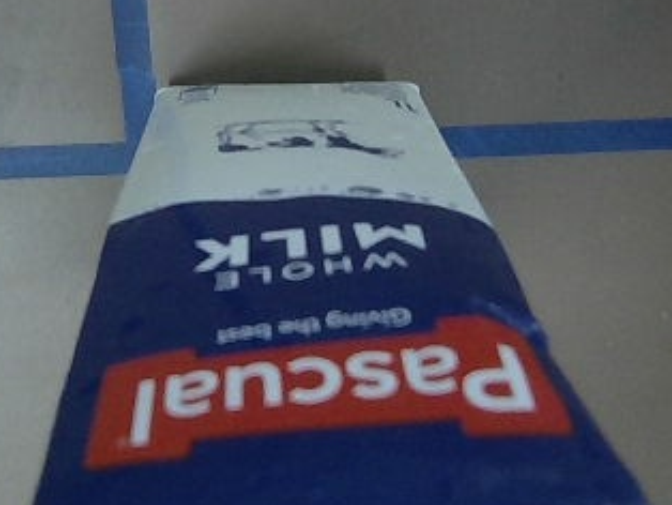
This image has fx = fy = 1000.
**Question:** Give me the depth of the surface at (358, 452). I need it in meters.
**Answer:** 0.125

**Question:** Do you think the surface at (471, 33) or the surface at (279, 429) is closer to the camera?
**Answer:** surface at (279, 429)

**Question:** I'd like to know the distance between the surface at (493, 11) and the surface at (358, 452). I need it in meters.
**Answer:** 0.188

